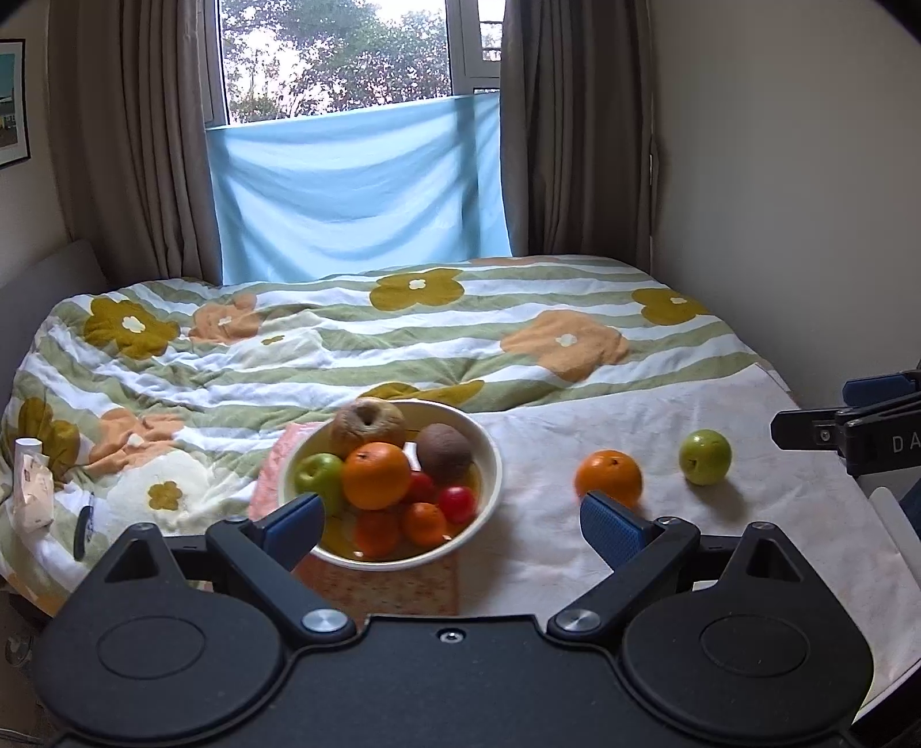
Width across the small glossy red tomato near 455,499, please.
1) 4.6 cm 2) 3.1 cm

2)

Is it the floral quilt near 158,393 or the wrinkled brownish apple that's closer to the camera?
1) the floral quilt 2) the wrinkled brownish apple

2)

